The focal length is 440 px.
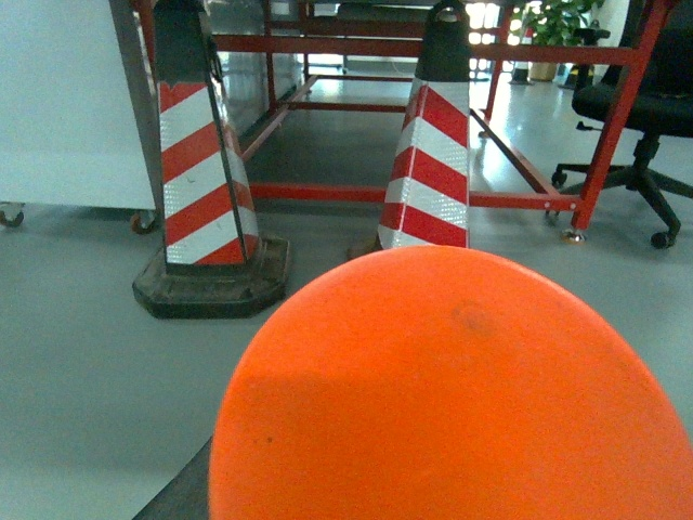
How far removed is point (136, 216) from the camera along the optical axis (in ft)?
4.452

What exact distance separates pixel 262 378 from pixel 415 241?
986mm

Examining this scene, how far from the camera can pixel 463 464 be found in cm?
6.4

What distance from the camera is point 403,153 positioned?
1.023 m

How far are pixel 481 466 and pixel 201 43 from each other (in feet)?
3.202

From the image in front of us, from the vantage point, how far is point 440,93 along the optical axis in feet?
3.026

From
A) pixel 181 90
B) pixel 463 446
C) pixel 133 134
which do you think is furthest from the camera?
pixel 133 134

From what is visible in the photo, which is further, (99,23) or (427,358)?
(99,23)

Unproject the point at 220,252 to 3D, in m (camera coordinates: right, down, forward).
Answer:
(-0.315, -0.040, 1.029)

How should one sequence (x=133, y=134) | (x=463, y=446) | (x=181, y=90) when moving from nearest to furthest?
(x=463, y=446)
(x=181, y=90)
(x=133, y=134)

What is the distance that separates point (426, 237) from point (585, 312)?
98.2cm

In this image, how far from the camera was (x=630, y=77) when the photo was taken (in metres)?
1.149

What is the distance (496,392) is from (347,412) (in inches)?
0.95

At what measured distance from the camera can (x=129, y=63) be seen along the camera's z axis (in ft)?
3.663

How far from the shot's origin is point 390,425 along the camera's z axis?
68mm

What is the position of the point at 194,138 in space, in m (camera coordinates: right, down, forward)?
(-0.336, -0.279, 0.919)

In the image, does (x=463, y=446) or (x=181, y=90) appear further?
(x=181, y=90)

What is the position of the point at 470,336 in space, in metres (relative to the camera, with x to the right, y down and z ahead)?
(0.020, 0.011, 0.074)

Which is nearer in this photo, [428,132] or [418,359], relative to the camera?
[418,359]

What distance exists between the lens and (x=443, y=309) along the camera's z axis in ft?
0.257

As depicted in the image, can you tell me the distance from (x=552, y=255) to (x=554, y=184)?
683 mm

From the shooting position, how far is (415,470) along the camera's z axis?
64 millimetres
